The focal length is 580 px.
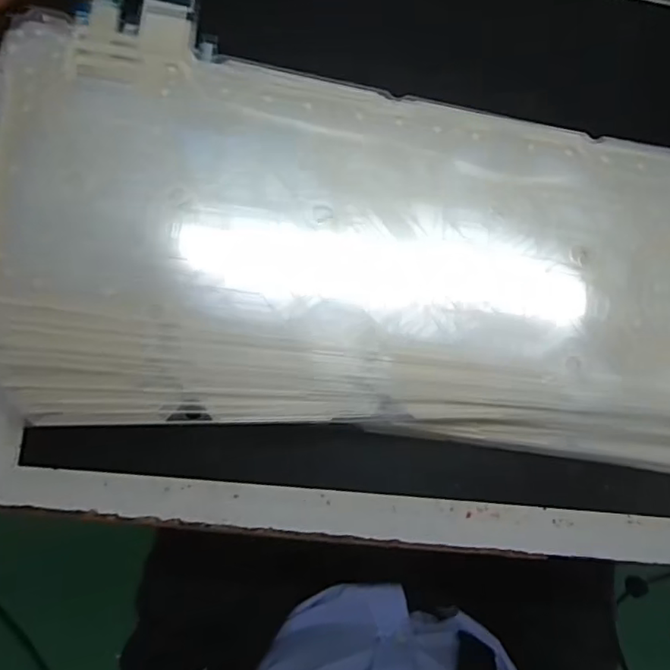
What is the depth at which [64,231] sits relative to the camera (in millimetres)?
274

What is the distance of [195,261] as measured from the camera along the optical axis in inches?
10.72

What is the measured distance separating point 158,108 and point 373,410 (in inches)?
6.66

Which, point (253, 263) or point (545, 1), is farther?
point (545, 1)

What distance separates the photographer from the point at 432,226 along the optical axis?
0.27 meters

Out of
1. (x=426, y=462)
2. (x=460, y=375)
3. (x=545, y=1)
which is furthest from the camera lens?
(x=545, y=1)

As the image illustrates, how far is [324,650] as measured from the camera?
16.53 inches

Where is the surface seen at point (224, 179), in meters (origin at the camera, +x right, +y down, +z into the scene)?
(-0.047, -0.071, 0.277)

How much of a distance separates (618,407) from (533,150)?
13.4cm

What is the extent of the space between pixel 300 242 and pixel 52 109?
4.78 inches

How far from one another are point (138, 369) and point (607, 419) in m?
0.22

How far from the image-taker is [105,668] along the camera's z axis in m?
0.53

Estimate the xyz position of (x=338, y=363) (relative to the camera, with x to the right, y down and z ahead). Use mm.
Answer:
(4, 13, 270)

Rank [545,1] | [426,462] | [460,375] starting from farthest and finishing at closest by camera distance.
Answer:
[545,1] → [426,462] → [460,375]

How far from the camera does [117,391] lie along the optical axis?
279mm

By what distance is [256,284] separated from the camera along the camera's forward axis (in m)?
0.27

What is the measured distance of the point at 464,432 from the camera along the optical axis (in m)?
0.29

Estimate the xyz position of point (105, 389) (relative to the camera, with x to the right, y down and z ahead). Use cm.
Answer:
(-9.8, 2.4, 28.0)

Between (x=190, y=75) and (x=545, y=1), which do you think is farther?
(x=545, y=1)

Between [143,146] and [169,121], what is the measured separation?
0.02 metres

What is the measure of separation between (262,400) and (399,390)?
0.207 ft

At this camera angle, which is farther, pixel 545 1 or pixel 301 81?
pixel 545 1

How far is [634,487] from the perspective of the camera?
292 mm
